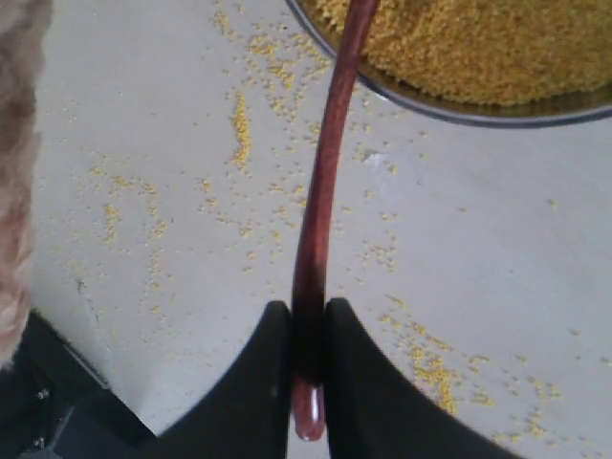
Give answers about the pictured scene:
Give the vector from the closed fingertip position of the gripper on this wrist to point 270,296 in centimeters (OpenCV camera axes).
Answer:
(-1.9, 1.7, 14.3)

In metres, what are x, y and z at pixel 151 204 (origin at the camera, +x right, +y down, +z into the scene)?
(-0.097, -0.004, 0.299)

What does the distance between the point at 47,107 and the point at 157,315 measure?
16.4 cm

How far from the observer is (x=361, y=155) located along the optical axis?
20.9 cm

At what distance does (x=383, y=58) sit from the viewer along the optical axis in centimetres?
13.5

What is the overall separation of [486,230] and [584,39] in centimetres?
8.9

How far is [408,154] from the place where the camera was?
197mm

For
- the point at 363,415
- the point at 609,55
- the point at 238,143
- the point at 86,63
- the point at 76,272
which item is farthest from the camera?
the point at 76,272

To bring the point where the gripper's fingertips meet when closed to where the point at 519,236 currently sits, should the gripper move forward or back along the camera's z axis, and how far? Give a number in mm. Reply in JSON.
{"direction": "forward", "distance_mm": 61}

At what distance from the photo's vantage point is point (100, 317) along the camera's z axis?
14.62 inches

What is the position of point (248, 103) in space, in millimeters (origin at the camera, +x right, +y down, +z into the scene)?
(-28, -53, 235)

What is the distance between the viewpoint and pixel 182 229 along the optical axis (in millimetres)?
289

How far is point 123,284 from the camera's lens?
0.341 meters

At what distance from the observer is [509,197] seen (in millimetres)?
180

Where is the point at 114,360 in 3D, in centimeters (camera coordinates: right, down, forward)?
(-15.1, 12.0, 37.8)

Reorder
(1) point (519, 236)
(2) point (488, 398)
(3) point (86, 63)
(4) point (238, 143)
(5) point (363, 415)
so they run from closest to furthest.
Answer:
(5) point (363, 415) → (1) point (519, 236) → (2) point (488, 398) → (4) point (238, 143) → (3) point (86, 63)

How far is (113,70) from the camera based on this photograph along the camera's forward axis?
11.15 inches

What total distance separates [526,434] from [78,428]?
1.139 feet

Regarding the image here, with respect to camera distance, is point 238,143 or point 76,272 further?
point 76,272

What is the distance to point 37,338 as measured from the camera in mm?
411

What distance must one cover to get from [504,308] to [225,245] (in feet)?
0.497

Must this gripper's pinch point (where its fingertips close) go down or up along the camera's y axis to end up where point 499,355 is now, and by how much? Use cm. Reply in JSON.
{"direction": "down", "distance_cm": 2.9}

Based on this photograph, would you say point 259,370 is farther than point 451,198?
No

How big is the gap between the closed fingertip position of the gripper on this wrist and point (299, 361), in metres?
0.017

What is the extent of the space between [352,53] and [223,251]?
18.0 centimetres

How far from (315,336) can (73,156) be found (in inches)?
11.29

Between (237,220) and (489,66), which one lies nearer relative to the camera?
(489,66)
